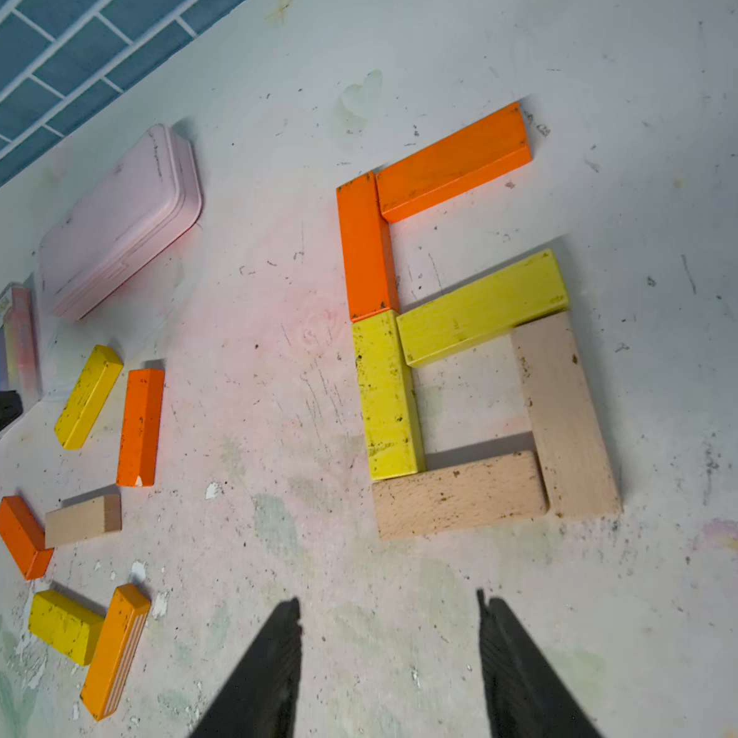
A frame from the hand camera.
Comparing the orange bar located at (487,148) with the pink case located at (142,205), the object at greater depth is the pink case.
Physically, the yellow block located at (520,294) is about 3.5in in length.
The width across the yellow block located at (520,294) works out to 1.2in.
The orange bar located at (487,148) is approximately 1.3in in width.
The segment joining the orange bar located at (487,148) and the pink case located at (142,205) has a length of 11.3in.
